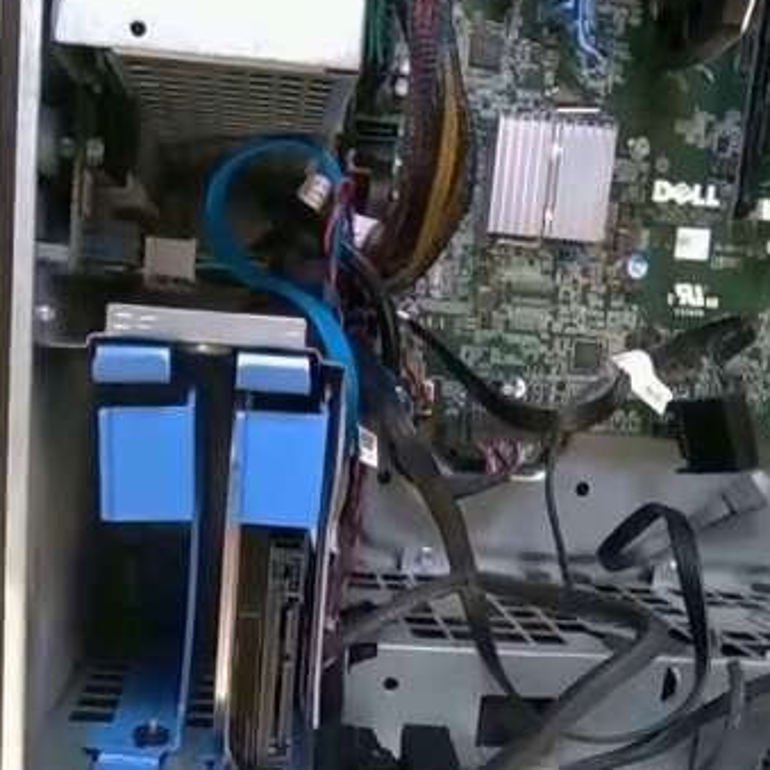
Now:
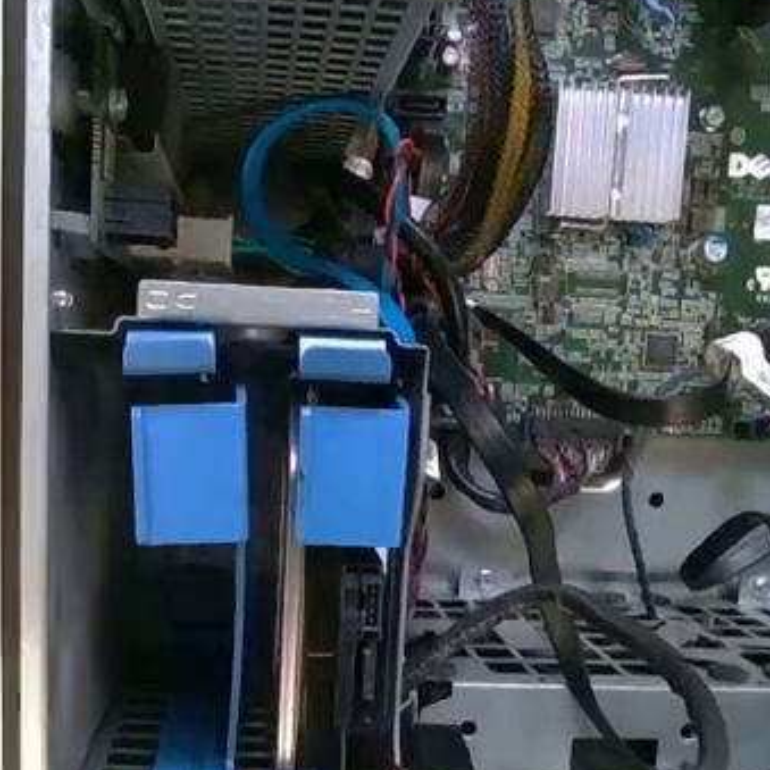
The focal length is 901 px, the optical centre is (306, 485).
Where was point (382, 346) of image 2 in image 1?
[306, 363]
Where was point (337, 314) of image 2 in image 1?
[270, 336]
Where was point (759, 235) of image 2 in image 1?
[679, 254]
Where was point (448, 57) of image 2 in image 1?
[400, 89]
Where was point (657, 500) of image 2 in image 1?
[583, 490]
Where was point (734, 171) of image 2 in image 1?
[658, 196]
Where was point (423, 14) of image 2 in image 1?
[349, 86]
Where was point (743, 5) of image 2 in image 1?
[666, 51]
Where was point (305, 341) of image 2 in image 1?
[242, 358]
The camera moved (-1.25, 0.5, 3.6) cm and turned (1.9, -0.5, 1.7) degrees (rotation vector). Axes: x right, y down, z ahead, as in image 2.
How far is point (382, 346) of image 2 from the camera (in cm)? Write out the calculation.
Match in image 1: (306, 363)
Lens distortion: small
With the camera's turn undone = (306, 363) rotated by (-1.9, 0.5, -1.7) degrees = (311, 393)
Disparity in x = 311 - 382 = -71 px
Pixels from centre = 311 - 306 = 5 px
Depth = (focal length × move right - pixels from centre × move ahead) / disparity = (901 × (-1.25) - 5 × 3.6) / (-71) = (-1126.25 - 18) / (-71) = -1144.25 / (-71) = 16.1 cm
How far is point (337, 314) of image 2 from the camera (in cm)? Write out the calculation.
Match in image 1: (270, 336)
Lens distortion: small
With the camera's turn undone = (270, 336) rotated by (-1.9, 0.5, -1.7) degrees = (274, 368)
Disparity in x = 274 - 337 = -63 px
Pixels from centre = 274 - 306 = -32 px
Depth = (focal length × move right - pixels from centre × move ahead) / disparity = (901 × (-1.25) - (-32) × 3.6) / (-63) = (-1126.25 - (-115.2)) / (-63) = -1011.05 / (-63) = 16.0 cm
